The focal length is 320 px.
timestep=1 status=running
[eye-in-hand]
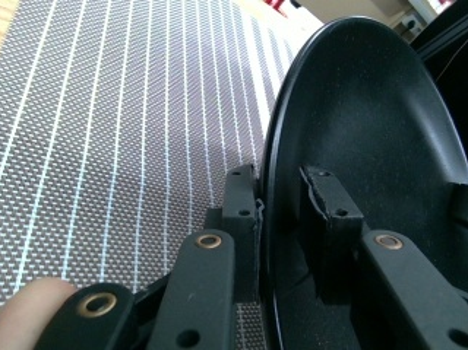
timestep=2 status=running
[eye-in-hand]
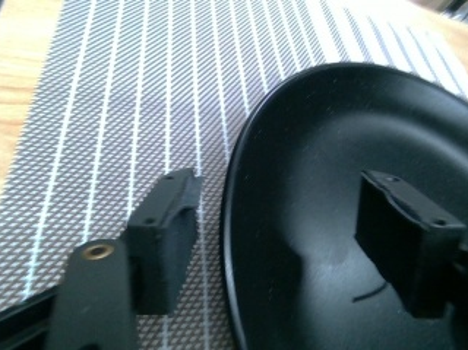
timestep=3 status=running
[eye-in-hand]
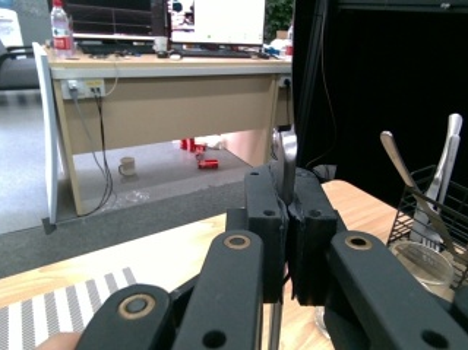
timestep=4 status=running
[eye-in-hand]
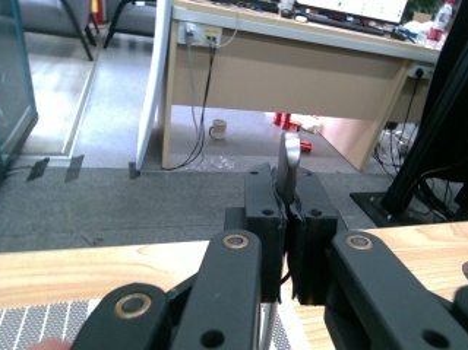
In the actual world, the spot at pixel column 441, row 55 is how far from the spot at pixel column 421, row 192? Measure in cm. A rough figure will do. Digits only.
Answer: 63
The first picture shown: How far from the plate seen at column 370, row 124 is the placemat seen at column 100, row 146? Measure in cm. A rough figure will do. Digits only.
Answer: 15
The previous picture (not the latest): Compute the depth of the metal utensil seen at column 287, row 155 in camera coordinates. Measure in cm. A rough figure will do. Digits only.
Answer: 9
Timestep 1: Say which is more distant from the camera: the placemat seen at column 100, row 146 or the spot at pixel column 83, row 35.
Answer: spot at pixel column 83, row 35
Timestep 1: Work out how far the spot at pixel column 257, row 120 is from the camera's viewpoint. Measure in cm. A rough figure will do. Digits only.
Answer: 24
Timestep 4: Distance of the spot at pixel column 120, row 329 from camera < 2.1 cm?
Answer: no
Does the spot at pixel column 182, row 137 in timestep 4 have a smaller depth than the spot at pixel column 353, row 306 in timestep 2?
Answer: no
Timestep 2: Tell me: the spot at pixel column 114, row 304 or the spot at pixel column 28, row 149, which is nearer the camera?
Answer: spot at pixel column 114, row 304
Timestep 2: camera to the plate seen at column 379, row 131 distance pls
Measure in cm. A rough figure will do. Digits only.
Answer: 16
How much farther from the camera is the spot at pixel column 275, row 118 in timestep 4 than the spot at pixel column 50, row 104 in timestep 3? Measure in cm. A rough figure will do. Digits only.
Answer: 96
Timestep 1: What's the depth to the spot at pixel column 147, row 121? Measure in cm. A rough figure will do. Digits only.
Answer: 17
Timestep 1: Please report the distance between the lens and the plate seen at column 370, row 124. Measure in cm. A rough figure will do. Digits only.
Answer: 19
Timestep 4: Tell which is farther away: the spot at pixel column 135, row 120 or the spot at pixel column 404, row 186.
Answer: spot at pixel column 135, row 120
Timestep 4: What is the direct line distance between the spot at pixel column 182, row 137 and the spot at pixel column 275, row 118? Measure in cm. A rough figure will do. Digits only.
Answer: 80
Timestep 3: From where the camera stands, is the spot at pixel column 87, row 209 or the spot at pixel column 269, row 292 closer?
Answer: spot at pixel column 269, row 292
